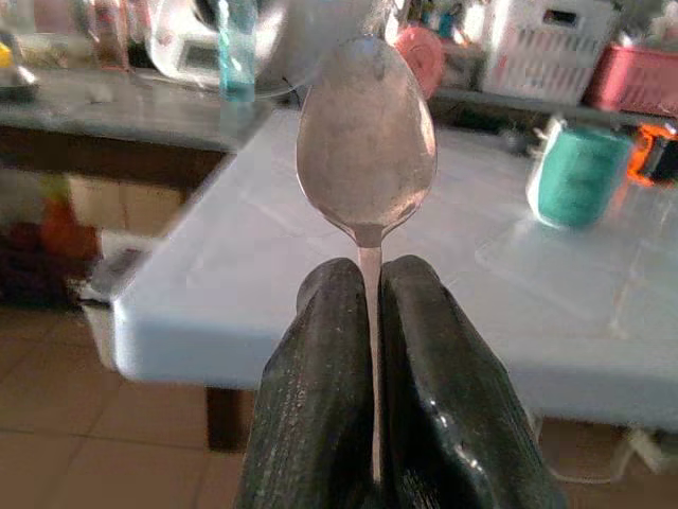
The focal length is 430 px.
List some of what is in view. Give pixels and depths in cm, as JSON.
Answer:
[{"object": "spoon", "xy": [367, 137], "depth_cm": 12.3}]

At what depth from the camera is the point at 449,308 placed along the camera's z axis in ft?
0.24

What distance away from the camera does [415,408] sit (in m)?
0.06

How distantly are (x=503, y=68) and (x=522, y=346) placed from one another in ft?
2.50

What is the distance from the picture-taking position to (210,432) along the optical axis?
934 mm

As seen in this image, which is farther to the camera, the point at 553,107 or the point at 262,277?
the point at 553,107

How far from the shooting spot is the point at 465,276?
1.065ft

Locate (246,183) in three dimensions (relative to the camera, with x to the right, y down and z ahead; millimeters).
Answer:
(-96, -67, 437)

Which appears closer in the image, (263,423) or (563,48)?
(263,423)

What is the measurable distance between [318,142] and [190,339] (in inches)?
6.00

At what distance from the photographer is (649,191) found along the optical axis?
66.1 cm

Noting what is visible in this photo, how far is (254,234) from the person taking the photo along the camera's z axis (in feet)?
1.10

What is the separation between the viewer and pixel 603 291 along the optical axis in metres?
0.34

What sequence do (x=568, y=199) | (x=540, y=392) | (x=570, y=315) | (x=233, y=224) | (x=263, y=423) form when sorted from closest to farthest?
(x=263, y=423)
(x=540, y=392)
(x=570, y=315)
(x=233, y=224)
(x=568, y=199)

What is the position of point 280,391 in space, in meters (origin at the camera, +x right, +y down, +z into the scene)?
(-0.009, 0.020, 0.061)

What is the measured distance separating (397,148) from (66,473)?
3.479 ft

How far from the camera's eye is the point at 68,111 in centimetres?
62.9

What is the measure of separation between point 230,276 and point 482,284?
181mm
